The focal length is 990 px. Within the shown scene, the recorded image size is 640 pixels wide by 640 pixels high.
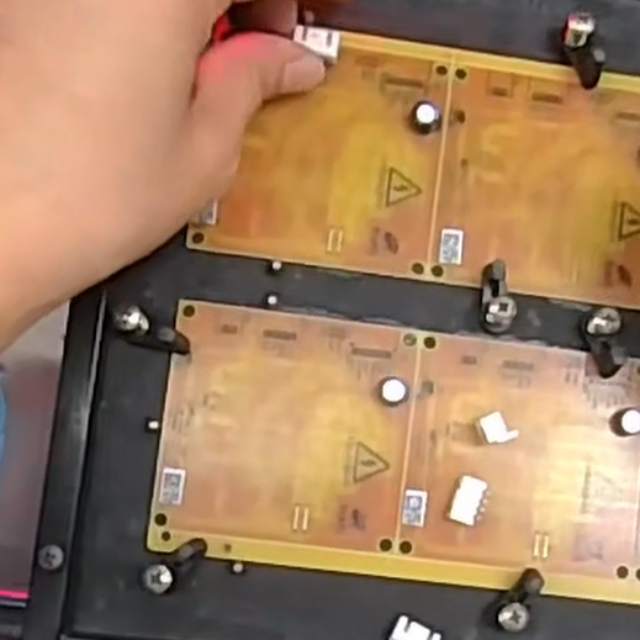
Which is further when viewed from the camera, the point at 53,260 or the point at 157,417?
the point at 157,417

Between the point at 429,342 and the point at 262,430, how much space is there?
56 mm

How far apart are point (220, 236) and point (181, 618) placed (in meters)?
0.112

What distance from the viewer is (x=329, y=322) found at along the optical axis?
0.975 ft

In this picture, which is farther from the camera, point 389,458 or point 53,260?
point 389,458

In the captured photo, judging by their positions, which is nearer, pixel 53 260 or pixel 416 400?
pixel 53 260

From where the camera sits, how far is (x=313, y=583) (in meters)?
0.284

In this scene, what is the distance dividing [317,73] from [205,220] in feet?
0.174

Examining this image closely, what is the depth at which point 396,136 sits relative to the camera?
30.7 cm

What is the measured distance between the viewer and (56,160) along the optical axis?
22.7cm

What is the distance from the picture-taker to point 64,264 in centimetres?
23.6

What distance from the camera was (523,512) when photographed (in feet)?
0.938

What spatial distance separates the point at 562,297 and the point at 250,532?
0.117m

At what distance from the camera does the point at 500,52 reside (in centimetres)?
31.0

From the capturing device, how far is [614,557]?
0.282 meters

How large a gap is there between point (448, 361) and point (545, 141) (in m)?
0.074

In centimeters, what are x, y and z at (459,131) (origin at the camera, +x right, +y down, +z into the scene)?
(4.3, -5.6, 30.7)

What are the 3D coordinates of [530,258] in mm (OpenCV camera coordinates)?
(64, -18, 299)

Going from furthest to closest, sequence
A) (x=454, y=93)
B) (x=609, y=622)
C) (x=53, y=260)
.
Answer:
(x=454, y=93)
(x=609, y=622)
(x=53, y=260)

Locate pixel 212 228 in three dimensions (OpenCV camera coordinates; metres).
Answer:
(-0.031, -0.026, 0.303)

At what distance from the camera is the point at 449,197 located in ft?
0.995

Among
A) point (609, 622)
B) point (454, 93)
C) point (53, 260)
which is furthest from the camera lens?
point (454, 93)

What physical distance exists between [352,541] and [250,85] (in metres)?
0.130
